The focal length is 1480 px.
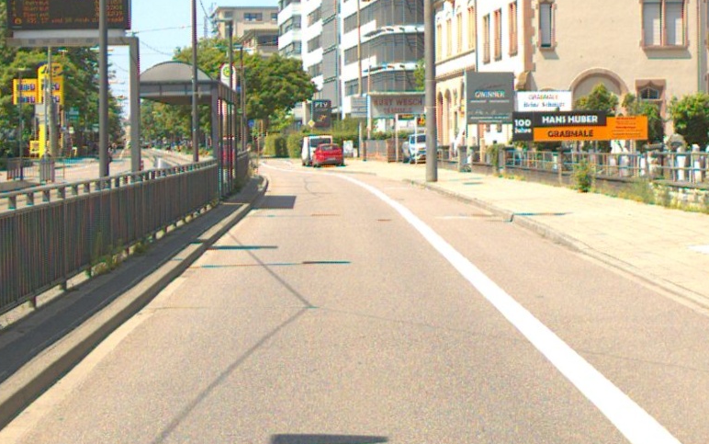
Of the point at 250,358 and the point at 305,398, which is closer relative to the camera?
the point at 305,398

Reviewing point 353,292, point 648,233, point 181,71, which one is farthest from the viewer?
point 181,71

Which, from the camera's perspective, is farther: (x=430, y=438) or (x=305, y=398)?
(x=305, y=398)

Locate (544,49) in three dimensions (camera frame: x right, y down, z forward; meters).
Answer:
(8.34, -7.25, 64.83)

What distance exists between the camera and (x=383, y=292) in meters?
14.9

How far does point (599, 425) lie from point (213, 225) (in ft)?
57.2

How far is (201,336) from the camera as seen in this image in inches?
450

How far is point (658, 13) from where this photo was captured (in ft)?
215

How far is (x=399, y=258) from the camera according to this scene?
19.3 meters

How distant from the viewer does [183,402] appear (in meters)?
8.70

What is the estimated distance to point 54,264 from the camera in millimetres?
13242

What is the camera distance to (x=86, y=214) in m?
15.2

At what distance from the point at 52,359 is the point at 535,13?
187 ft

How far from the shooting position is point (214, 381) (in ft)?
30.8

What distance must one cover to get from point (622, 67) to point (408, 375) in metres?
57.5

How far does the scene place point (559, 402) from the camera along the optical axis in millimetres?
8504

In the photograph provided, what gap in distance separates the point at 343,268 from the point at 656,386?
883 cm

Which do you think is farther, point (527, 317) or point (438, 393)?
point (527, 317)

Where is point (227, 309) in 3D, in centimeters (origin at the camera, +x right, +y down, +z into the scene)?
(-112, 73, 1323)

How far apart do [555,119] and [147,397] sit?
4436 centimetres

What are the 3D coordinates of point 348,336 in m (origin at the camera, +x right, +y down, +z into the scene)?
(-0.04, 0.83, 11.42)

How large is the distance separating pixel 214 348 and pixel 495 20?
2440 inches

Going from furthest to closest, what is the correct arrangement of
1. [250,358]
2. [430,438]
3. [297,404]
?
[250,358]
[297,404]
[430,438]
